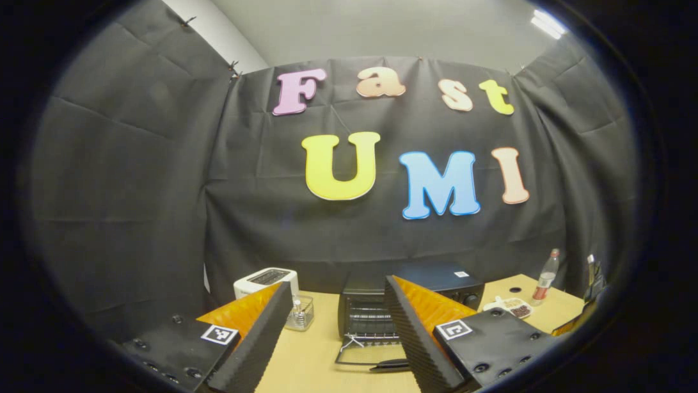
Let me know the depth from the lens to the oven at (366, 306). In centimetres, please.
53.3
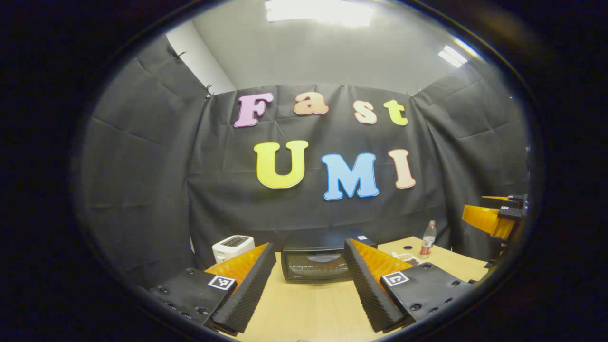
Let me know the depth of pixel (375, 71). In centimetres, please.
175.0
